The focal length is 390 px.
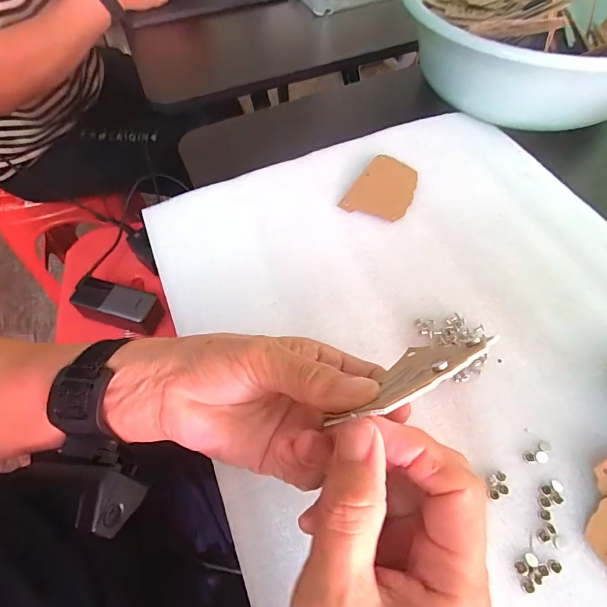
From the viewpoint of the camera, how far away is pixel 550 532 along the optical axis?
0.719 feet

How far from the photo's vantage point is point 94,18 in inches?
23.01

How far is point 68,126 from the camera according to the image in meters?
0.727

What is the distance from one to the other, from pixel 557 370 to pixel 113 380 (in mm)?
293

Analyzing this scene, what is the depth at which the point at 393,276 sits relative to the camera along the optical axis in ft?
1.044

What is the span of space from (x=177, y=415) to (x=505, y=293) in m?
0.255

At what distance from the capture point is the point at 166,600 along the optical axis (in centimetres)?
31.1

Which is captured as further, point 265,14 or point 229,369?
point 265,14

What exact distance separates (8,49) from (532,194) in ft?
2.290

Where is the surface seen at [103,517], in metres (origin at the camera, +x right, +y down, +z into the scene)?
(-0.102, 0.109, 0.200)

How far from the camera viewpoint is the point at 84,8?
0.576 m

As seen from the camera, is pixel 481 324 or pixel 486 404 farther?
pixel 481 324

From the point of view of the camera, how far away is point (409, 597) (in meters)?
0.132

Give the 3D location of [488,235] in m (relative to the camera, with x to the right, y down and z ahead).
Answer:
(0.160, -0.059, 0.338)

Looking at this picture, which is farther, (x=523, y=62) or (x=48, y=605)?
(x=523, y=62)

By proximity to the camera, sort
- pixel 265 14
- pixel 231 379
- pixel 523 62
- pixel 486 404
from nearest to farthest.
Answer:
pixel 231 379
pixel 486 404
pixel 523 62
pixel 265 14

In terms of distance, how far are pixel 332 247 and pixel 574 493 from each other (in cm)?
23.5

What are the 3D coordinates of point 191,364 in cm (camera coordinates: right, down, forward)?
(-5.8, 3.2, 20.4)

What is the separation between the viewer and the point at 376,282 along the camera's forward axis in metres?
0.316

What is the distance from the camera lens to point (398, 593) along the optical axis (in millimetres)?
134

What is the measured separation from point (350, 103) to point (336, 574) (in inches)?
19.59

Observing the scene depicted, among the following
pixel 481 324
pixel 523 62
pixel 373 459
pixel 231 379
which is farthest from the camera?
pixel 523 62

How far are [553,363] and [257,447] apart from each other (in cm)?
21.7
